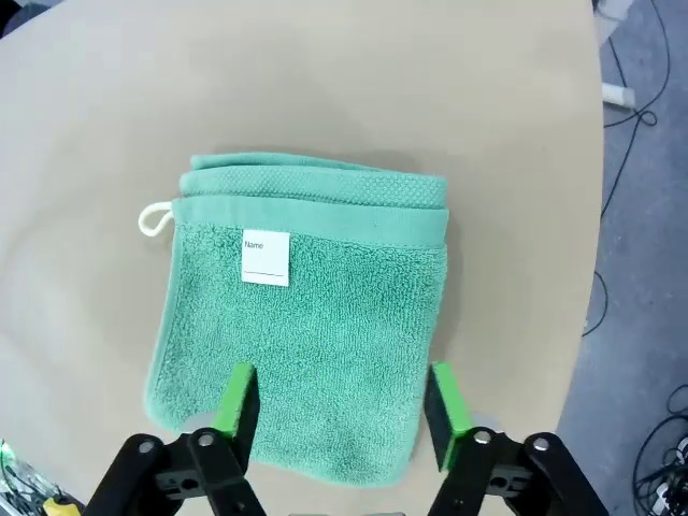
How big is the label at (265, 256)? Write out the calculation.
Real size ≈ 3.0 cm
Edges: (264, 284), (266, 232)
Size in pixels = √((266 - 264)² + (284 - 232)²) = 52 px
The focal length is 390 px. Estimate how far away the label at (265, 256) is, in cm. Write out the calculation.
Distance from the camera = focal length · real size / size in pixels = 390 · 3.0 / 52 = 22.5 cm
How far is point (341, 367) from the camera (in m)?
0.21
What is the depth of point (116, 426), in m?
0.29
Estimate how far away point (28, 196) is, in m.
0.30
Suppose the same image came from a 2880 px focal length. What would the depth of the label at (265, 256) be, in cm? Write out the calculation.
Distance from the camera = focal length · real size / size in pixels = 2880 · 3.0 / 52 = 166.2 cm
